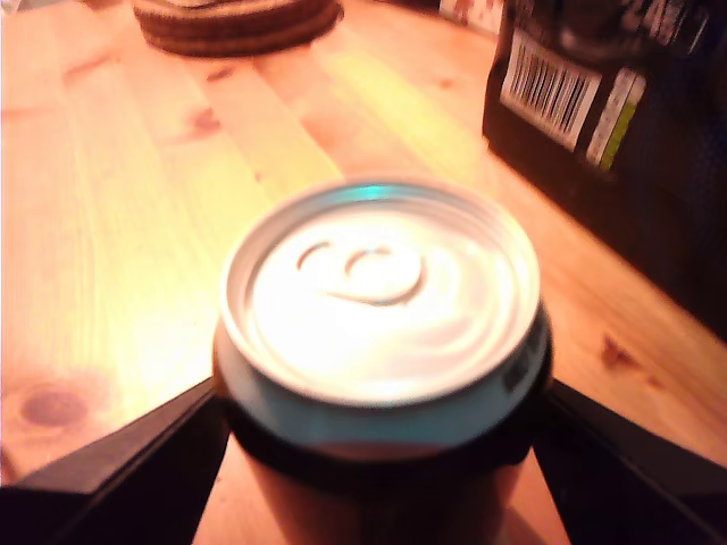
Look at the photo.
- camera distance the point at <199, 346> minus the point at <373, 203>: 11.0 cm
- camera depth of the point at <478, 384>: 8.3 cm
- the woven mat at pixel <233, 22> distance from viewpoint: 42.3 cm
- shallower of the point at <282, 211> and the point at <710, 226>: the point at <282, 211>
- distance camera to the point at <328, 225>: 10.5 cm
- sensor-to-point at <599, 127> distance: 23.1 cm
